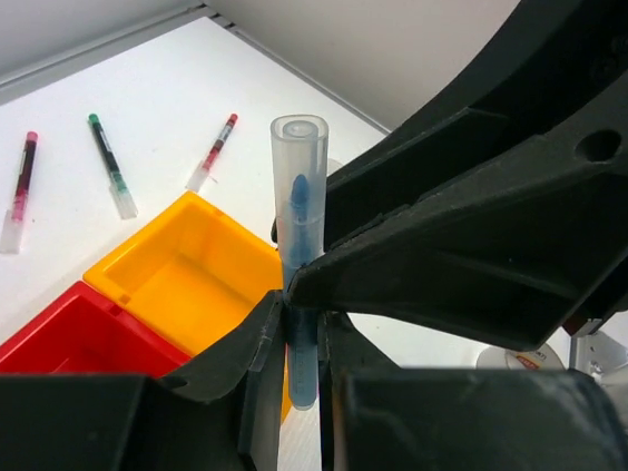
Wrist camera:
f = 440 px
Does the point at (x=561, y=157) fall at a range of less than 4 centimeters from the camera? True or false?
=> False.
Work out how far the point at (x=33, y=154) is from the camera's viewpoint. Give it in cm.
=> 43.1 centimeters.
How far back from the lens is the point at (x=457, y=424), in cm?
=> 3.2 centimeters.
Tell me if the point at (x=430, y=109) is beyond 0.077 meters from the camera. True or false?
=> True.
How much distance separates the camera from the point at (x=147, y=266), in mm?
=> 374 millimeters.
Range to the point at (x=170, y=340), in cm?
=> 29.6 centimeters.
